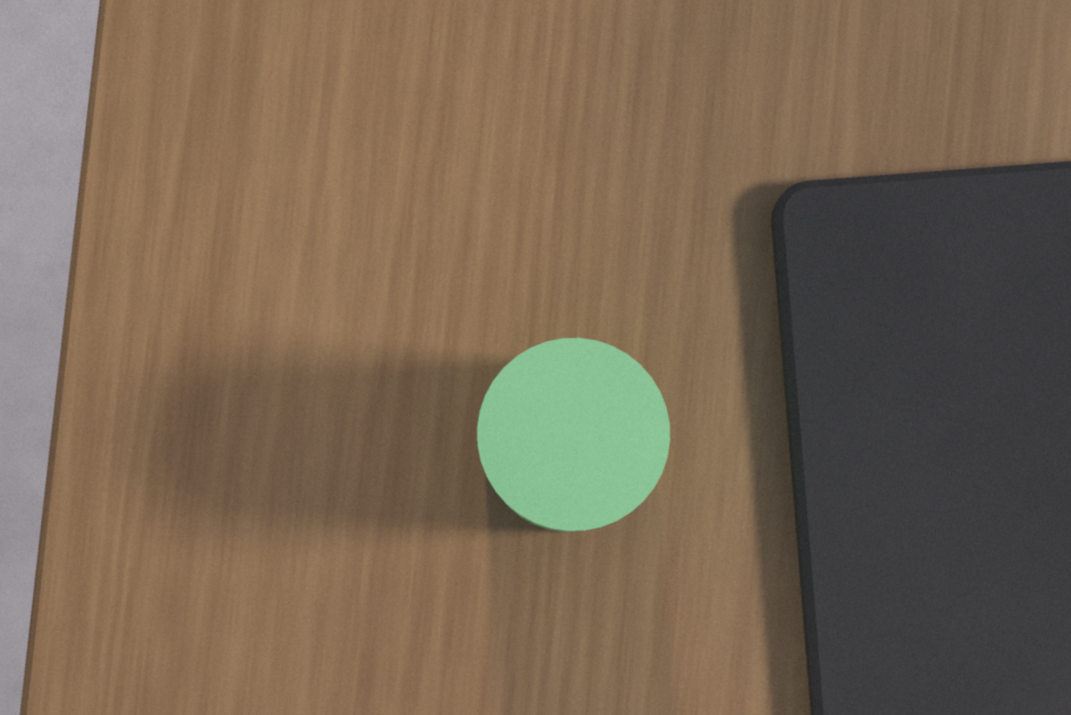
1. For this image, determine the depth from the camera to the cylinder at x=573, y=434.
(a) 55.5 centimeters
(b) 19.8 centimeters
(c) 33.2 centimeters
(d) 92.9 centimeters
(a) 55.5 centimeters
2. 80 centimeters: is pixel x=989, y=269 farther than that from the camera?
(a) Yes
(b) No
(b) No
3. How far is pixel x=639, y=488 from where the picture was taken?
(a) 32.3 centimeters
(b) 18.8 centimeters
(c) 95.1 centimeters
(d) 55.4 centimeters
(d) 55.4 centimeters
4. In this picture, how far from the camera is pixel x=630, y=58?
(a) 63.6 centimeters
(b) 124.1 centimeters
(a) 63.6 centimeters
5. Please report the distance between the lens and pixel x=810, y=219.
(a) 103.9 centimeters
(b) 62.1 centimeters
(b) 62.1 centimeters
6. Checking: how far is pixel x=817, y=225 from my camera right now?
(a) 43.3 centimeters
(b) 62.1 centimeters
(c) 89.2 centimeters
(b) 62.1 centimeters
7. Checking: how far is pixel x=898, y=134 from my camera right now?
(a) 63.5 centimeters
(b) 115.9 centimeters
(a) 63.5 centimeters
